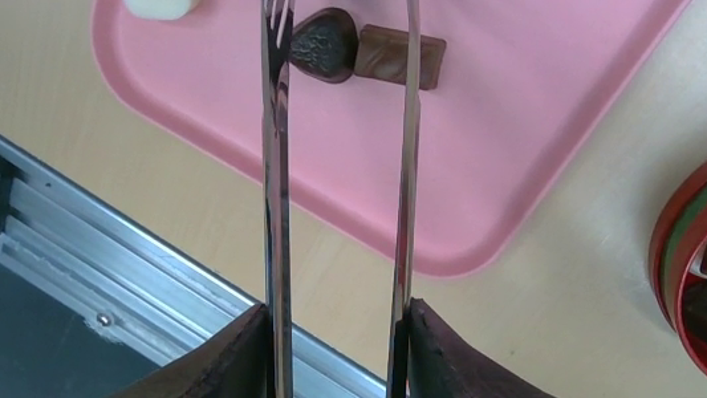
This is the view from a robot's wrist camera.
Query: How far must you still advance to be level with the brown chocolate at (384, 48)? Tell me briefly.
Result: Estimated 11.3 cm.
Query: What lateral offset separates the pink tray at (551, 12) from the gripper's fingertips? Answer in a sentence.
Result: My estimate is 8.0 cm right.
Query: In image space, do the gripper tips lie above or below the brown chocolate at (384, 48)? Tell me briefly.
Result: In the photo, the gripper tips are below the brown chocolate at (384, 48).
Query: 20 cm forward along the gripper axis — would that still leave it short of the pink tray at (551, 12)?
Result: no
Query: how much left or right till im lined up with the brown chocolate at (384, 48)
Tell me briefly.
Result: Roughly 1.6 cm right.
